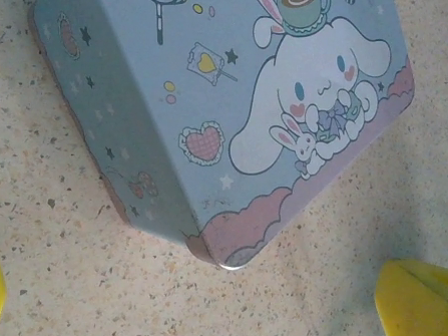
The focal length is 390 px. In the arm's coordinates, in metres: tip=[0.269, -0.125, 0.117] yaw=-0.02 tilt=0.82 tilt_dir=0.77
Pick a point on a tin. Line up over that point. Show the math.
Tin: at (163, 84)
Spot straight below the gripper: (50, 222)
Gap right in the picture ≈ 0.013 m
Gap up in the picture ≈ 0.053 m
Picture right, in the arm's axes = (cos(yaw), sin(yaw)) = (cos(-0.02), sin(-0.02)) = (1.000, -0.020)
Picture up, in the arm's axes = (-sin(yaw), cos(yaw)) = (0.020, 1.000)
Move = gap right * picture right + gap up * picture up = 0.013 * (1.000, -0.020) + 0.053 * (0.020, 1.000) = (0.014, 0.053) m
Target = tip + move = (0.269, -0.125) + (0.014, 0.053) = (0.283, -0.072) m
Distance to move = sqrt(0.014^2 + 0.053^2) = 0.055 m
Lined up to begin with (within 0.02 m)? 0.055 >= 0.02, so no
